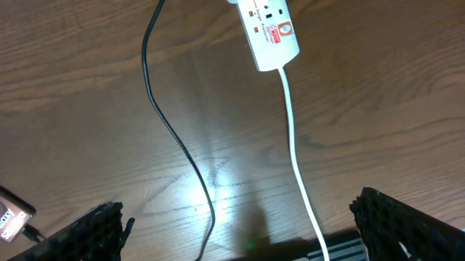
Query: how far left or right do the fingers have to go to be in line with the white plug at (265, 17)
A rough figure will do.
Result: Right: 5 centimetres
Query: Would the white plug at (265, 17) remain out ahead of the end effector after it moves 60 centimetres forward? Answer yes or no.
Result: No
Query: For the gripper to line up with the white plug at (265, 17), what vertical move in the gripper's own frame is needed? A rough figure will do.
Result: Up: 8 centimetres
